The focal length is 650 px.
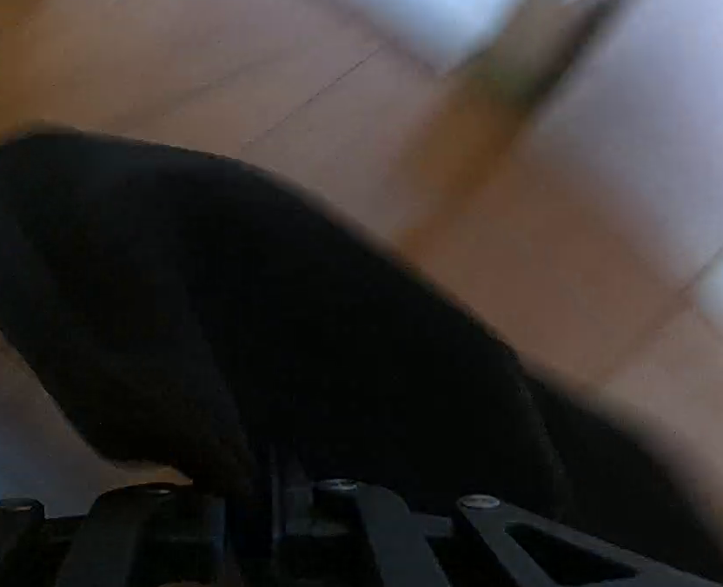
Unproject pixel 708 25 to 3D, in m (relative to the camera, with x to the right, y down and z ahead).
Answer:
(0.638, -0.481, 0.982)

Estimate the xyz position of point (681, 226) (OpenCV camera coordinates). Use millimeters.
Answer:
(627, -138, 1160)

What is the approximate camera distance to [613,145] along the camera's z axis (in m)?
1.144

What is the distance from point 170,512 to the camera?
0.321ft

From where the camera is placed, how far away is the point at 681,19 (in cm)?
99.5

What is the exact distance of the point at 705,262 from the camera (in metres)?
1.171

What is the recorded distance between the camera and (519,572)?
0.253 feet

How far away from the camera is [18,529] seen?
3.13 inches

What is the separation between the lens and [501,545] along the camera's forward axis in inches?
3.37

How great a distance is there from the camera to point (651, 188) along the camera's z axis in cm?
115.2

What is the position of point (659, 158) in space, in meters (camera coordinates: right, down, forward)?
(0.567, -0.257, 1.121)

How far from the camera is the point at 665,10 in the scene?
39.36 inches
